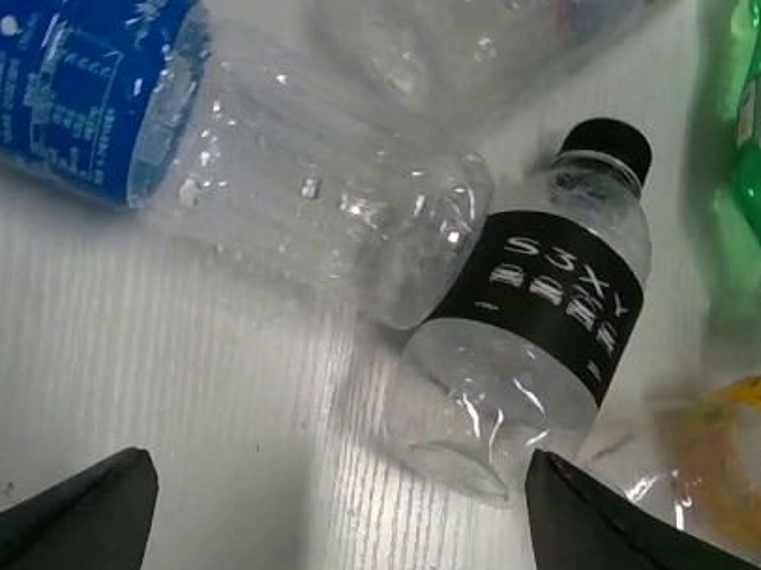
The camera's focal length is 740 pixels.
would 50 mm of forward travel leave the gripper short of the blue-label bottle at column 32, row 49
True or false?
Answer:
true
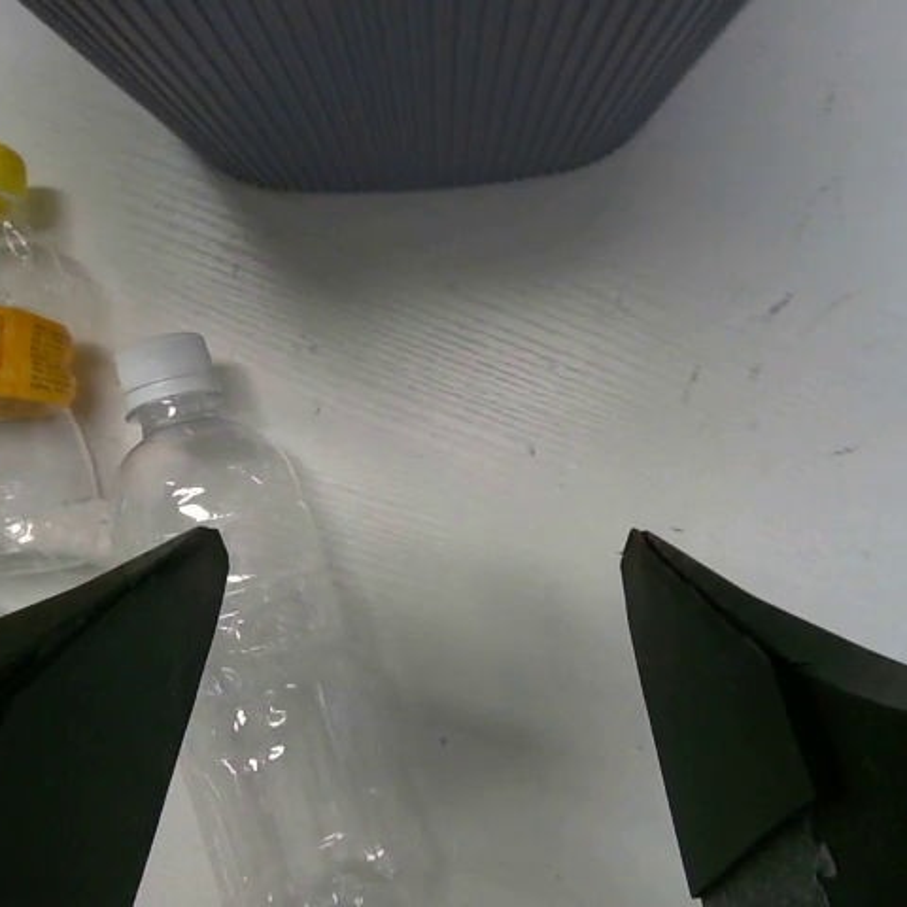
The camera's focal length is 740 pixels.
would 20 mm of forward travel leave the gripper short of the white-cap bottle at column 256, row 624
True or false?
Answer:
true
